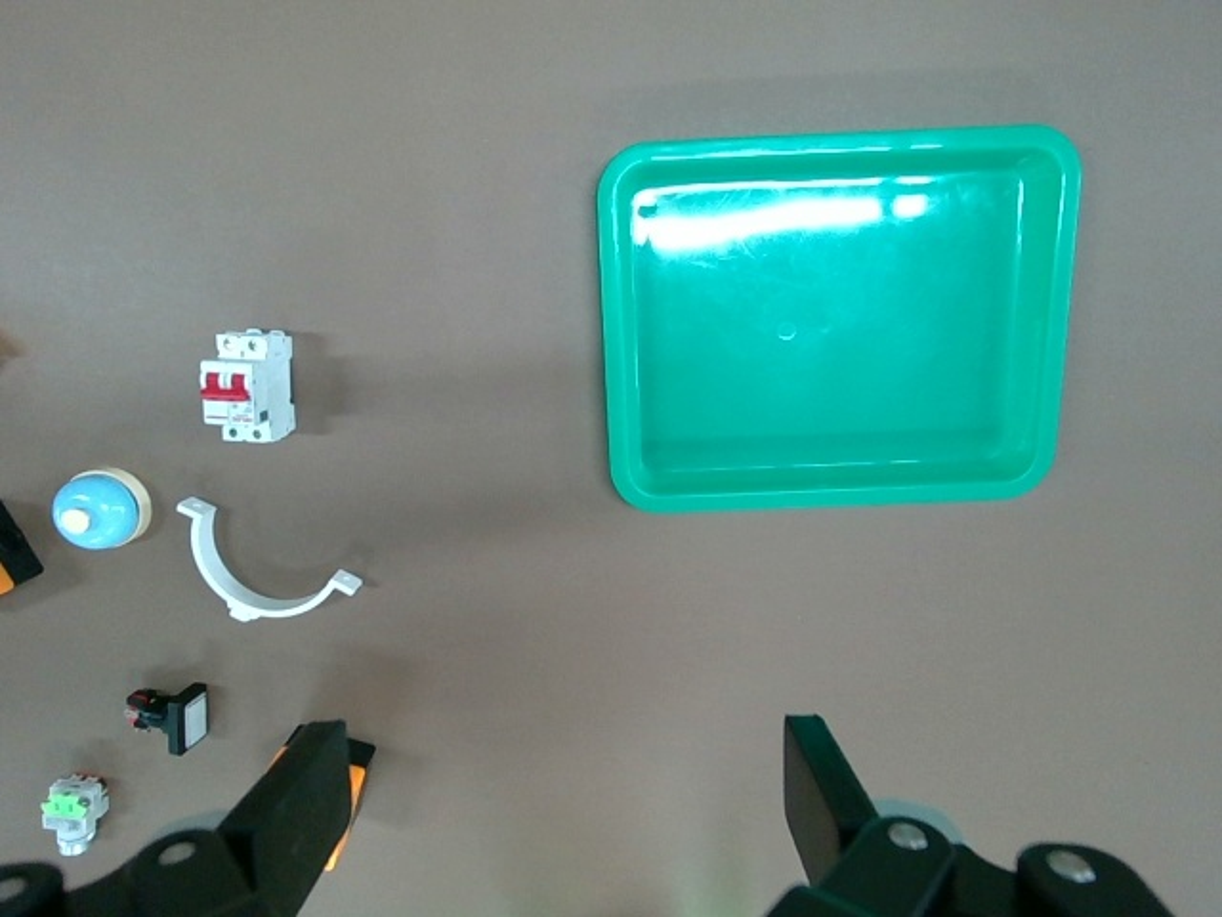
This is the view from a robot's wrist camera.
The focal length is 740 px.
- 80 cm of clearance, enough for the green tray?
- Yes.
